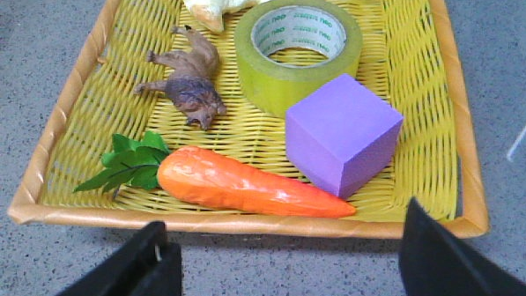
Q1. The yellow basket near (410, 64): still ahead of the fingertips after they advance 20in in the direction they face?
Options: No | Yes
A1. No

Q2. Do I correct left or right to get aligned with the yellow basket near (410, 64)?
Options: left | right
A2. right

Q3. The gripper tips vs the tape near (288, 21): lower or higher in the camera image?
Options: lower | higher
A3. lower

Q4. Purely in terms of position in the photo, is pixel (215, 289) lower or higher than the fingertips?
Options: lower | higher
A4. lower

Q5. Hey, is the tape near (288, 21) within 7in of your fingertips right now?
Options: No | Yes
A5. No

